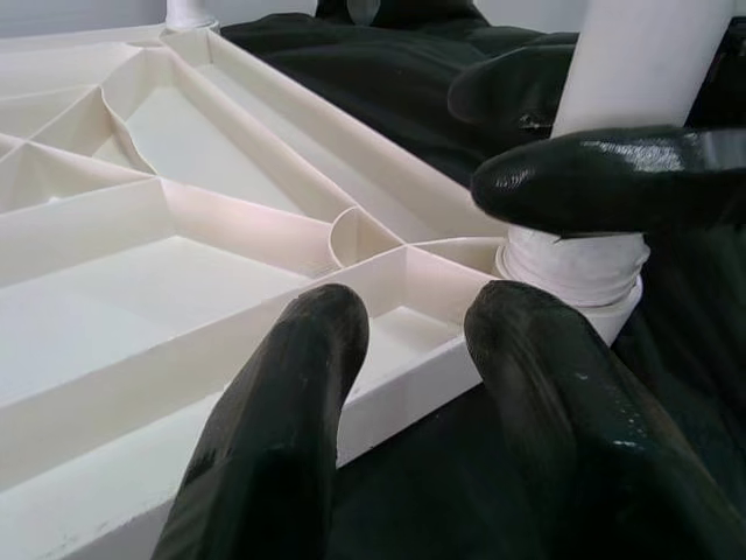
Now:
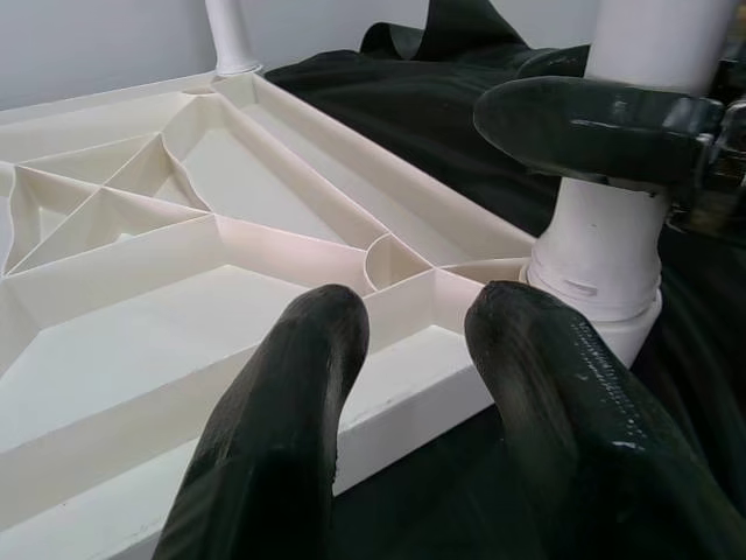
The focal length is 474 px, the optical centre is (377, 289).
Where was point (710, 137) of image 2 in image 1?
moved
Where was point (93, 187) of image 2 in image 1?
[16, 141]
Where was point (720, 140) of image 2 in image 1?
moved
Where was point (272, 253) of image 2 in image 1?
[226, 224]
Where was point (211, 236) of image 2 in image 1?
[157, 202]
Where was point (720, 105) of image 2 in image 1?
moved
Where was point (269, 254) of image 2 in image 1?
[223, 225]
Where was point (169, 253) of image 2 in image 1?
[107, 220]
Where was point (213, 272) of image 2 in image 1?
[159, 243]
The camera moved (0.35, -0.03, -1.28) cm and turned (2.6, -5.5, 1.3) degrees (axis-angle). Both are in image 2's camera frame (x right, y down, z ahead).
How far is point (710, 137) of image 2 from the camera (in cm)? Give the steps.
Match in image 1: it moved, so can't triangulate
Depth ≈ 9.8 cm
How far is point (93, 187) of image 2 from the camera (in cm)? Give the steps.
Match in image 1: (16, 141)
Lens distortion: too large to triangulate
Depth ≈ 21.7 cm
